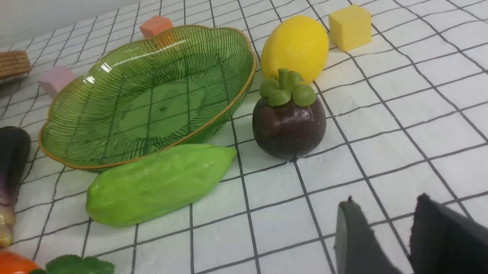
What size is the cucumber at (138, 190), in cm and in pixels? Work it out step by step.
Actual size ≈ 12.5 cm
Edge pixels: (86, 210), (235, 155)
Size in the image = sqrt((235 - 86)^2 + (210 - 155)^2) = 159 px
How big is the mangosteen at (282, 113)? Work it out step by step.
Actual size ≈ 7.0 cm
Edge pixels: (261, 83), (309, 151)
Size in the image = sqrt((309 - 261)^2 + (151 - 83)^2) = 83 px
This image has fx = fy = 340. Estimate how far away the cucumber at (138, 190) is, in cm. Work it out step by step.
Distance from the camera = focal length * actual size / size in the image = 340 * 12.5 / 159 = 26.7 cm
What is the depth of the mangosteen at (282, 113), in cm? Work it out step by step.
Distance from the camera = focal length * actual size / size in the image = 340 * 7.0 / 83 = 28.7 cm
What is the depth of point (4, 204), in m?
0.326
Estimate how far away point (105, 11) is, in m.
0.726
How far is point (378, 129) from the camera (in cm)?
29.5
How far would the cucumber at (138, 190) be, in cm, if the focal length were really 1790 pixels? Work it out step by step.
Distance from the camera = focal length * actual size / size in the image = 1790 * 12.5 / 159 = 140.7 cm
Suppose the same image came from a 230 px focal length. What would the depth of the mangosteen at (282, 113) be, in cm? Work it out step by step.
Distance from the camera = focal length * actual size / size in the image = 230 * 7.0 / 83 = 19.4 cm
